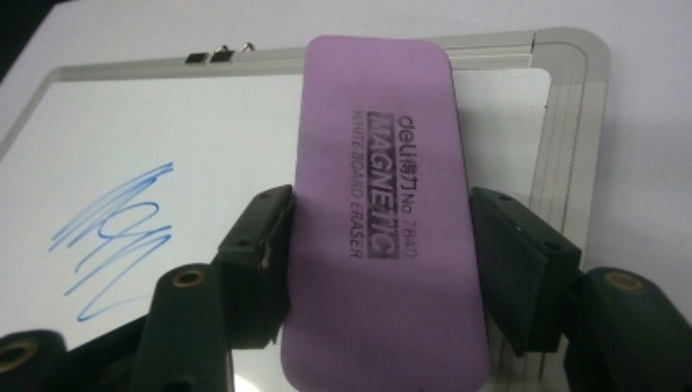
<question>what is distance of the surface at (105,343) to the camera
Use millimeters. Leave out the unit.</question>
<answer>59</answer>
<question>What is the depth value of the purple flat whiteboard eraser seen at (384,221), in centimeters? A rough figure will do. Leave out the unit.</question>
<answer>9</answer>
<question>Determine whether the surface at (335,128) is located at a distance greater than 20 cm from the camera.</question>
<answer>no</answer>
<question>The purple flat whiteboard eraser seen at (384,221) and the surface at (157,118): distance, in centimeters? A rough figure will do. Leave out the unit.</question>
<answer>21</answer>
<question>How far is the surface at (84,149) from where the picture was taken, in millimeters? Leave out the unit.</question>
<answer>261</answer>
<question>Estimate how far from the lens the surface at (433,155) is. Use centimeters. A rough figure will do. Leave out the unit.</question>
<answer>10</answer>
